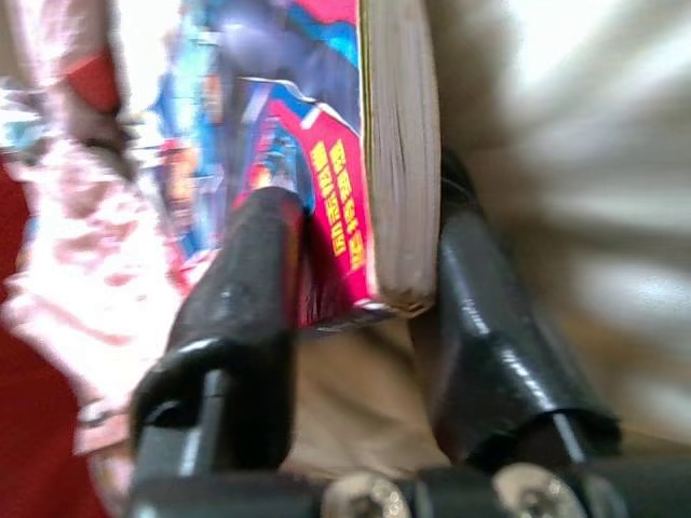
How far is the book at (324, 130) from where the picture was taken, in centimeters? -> Somewhere near 8.2 centimeters.
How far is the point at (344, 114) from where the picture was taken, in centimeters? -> Somewhere near 7.5 centimeters.
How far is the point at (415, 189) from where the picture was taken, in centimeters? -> Somewhere near 6.6 centimeters.
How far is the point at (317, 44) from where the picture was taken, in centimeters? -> Somewhere near 8.3 centimeters.
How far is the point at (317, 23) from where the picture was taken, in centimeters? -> Somewhere near 8.3 centimeters.
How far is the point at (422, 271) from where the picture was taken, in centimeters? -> Somewhere near 6.4 centimeters.
